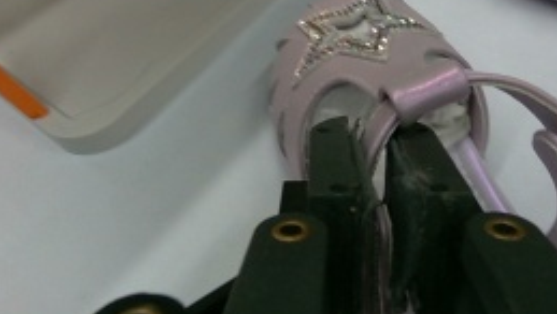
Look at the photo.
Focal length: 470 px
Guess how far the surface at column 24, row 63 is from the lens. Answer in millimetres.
The depth is 235 millimetres.

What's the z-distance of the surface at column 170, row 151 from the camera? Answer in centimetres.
It's about 19.8 centimetres away.

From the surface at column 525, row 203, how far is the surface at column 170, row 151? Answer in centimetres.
About 13.7 centimetres apart.

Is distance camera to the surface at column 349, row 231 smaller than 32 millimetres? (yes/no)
no

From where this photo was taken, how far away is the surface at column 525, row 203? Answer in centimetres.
Maybe 15.2 centimetres.

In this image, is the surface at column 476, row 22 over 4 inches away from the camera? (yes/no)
yes

